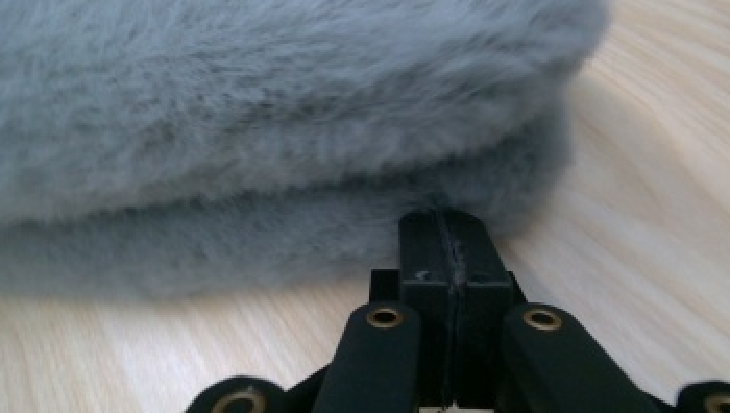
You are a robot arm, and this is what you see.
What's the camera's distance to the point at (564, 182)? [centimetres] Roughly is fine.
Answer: 12 cm
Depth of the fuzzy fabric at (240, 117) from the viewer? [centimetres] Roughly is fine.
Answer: 8 cm
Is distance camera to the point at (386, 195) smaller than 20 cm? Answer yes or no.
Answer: yes
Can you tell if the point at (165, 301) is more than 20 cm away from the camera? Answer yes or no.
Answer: no
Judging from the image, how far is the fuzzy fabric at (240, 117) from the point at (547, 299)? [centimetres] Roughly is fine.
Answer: 8 cm
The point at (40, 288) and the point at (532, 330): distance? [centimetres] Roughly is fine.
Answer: 12 cm
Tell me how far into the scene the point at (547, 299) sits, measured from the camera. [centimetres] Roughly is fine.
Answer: 11 cm
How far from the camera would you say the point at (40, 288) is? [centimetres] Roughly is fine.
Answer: 12 cm
